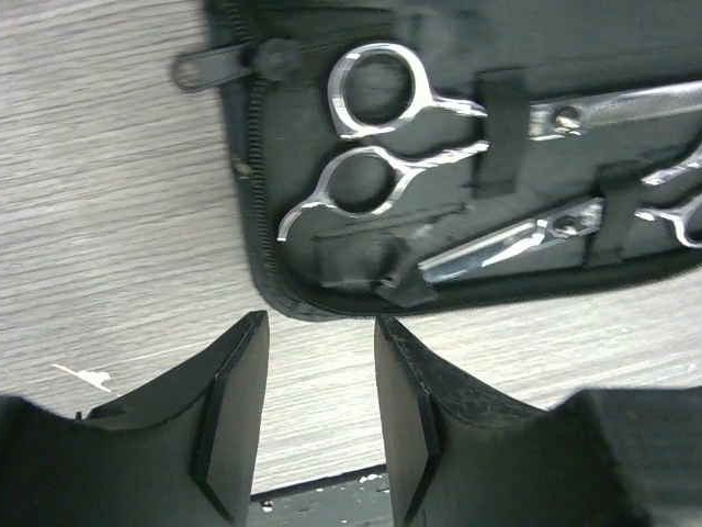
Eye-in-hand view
the scissors @ 568,222 left or right of hand ... Right.
jaw tips to the scissors @ 568,222 forward along the approach axis ... 4.1 centimeters.
